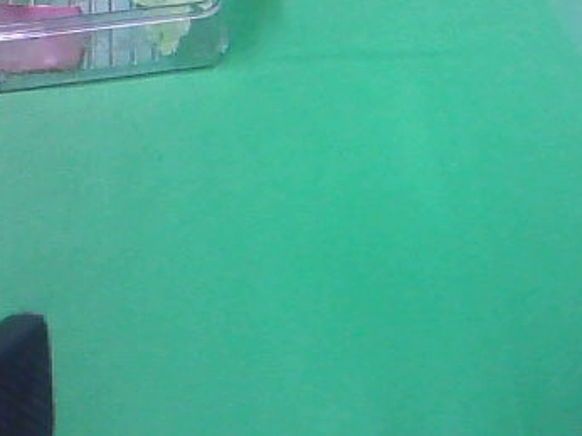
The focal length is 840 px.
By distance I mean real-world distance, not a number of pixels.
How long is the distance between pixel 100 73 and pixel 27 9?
6.0 cm

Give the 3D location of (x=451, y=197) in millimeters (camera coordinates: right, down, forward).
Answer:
(73, -9, 380)

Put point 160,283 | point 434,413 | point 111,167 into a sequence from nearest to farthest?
1. point 434,413
2. point 160,283
3. point 111,167

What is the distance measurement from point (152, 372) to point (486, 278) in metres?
0.14

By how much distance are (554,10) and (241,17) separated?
0.546ft

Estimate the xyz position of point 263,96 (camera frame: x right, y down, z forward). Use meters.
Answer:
(-0.014, -0.060, 0.415)

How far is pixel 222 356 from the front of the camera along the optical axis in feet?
1.14

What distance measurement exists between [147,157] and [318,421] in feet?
0.49

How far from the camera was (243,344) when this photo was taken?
0.35m

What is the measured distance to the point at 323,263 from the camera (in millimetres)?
367

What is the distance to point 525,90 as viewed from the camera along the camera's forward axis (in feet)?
1.34

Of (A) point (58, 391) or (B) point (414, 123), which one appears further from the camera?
(B) point (414, 123)

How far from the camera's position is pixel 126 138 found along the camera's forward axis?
406 millimetres

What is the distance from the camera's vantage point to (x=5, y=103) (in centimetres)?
42.1

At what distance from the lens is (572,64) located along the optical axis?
0.42 metres

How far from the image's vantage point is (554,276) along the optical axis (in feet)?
1.18

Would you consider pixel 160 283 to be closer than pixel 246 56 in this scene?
Yes

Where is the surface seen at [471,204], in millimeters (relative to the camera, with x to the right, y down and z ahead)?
(82, -6, 379)

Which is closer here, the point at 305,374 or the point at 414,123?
the point at 305,374

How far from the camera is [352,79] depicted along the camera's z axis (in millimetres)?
418

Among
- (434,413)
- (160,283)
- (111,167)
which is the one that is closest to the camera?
(434,413)

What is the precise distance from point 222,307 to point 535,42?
0.21 meters

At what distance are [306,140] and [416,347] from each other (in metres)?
0.11
